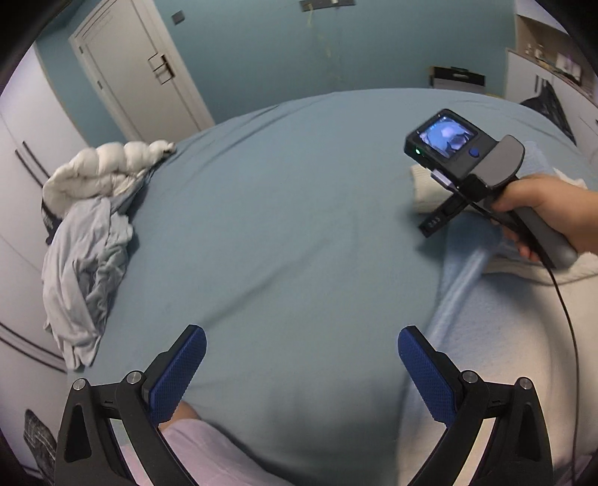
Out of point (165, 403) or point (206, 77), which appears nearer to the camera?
point (165, 403)

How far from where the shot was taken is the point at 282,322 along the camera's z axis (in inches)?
12.15

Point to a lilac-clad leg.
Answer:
(194, 449)

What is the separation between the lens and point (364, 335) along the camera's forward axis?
0.272 m

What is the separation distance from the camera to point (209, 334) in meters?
0.323

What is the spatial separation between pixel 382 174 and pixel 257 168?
29.7cm

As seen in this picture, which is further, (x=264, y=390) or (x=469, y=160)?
(x=264, y=390)

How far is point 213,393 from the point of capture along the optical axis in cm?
27.1

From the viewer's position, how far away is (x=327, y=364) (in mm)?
264

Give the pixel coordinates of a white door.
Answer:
(138,67)

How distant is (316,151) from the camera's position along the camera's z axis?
19.88 inches

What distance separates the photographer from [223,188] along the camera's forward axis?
20.28 inches

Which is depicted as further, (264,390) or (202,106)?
(202,106)

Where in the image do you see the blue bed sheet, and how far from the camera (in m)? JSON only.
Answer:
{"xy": [291, 209], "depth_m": 0.417}

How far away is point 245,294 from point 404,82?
184.8 centimetres

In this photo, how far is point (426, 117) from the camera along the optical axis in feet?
1.663

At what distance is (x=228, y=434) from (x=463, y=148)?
0.454 meters

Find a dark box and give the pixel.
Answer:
(455, 76)

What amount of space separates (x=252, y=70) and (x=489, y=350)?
2000 mm

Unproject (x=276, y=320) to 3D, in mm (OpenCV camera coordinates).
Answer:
(-38, 89, 312)

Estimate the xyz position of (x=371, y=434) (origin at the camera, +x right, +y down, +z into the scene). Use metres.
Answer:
(0.080, 0.209, 0.203)
